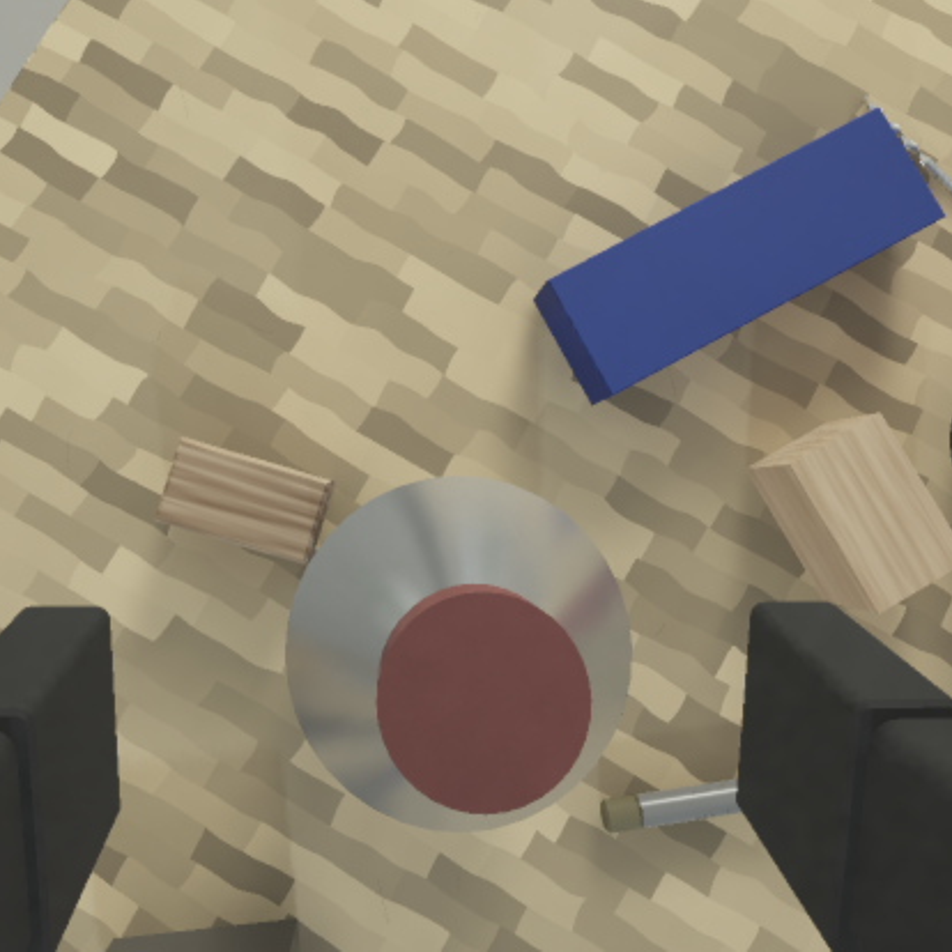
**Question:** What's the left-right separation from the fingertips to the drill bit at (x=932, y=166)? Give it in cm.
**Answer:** right: 16.9 cm

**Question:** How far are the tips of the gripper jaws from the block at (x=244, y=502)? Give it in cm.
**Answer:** about 15.7 cm

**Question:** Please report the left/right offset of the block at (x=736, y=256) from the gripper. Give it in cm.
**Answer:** right: 9.6 cm

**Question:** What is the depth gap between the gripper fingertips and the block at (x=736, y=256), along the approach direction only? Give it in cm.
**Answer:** about 16.3 cm

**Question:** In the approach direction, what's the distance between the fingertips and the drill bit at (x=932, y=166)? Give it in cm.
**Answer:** about 19.4 cm

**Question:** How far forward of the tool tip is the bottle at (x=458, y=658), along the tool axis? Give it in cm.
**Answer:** about 2.7 cm

